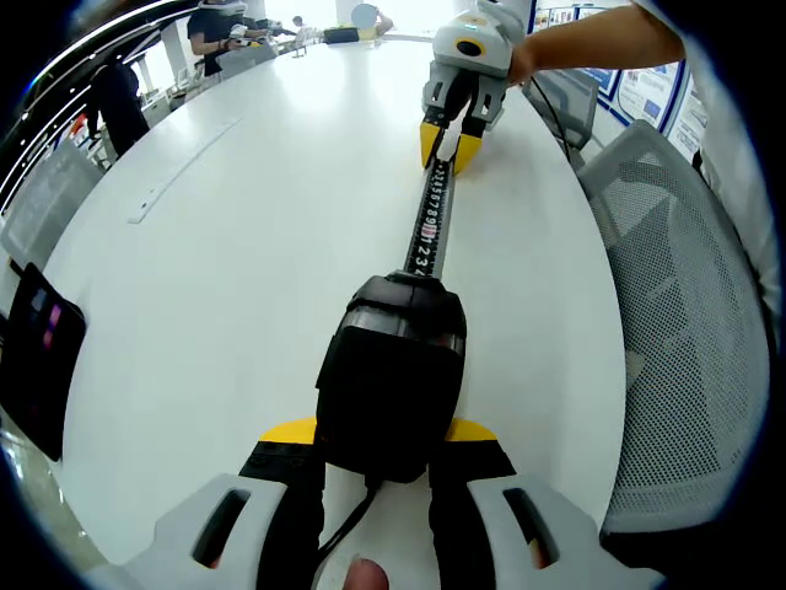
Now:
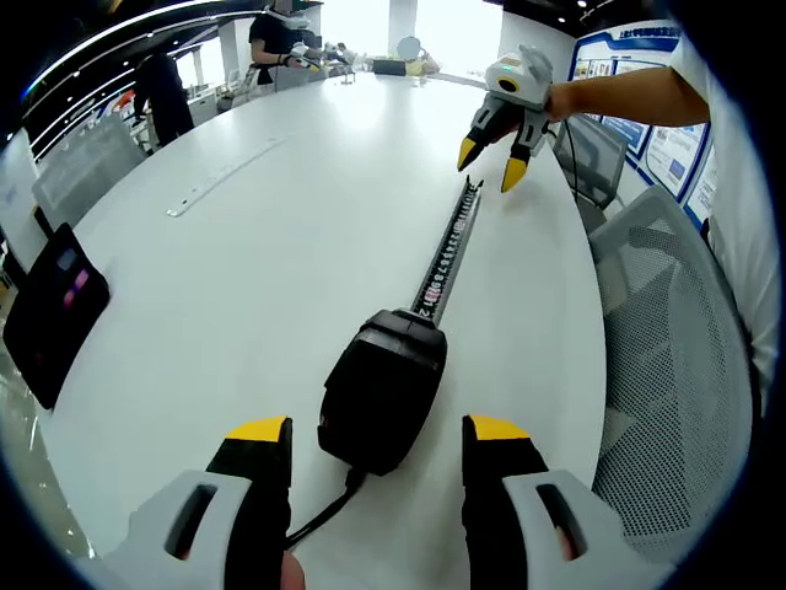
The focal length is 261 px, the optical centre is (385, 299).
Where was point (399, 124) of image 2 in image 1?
[358, 87]
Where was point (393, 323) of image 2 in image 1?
[390, 295]
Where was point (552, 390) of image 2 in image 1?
[564, 345]
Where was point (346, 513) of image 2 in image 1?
[372, 515]
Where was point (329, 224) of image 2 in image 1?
[297, 197]
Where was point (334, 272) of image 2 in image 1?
[309, 248]
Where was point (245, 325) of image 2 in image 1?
[221, 325]
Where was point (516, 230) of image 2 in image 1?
[499, 178]
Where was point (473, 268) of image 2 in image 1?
[461, 222]
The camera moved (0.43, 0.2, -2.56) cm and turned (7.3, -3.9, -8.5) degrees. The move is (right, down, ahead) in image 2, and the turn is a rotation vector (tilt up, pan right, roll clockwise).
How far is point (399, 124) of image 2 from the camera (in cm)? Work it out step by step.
Match in image 1: (358, 87)
Lens distortion: too large to triangulate
Depth by eye: about 51.4 cm
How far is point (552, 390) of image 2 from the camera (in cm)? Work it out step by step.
Match in image 1: (564, 345)
Lens distortion: too large to triangulate
Depth by eye: about 18.2 cm
